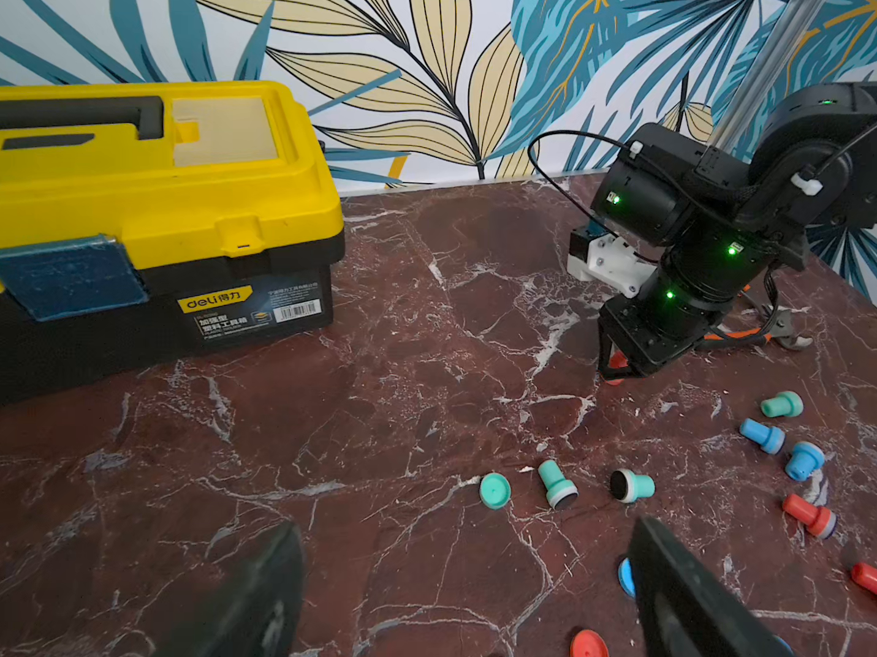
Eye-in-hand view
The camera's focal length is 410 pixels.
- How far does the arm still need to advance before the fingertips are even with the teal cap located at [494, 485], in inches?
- 7.6 in
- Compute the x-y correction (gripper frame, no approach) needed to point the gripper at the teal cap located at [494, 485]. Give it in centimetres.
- right 2.4 cm / down 21.1 cm
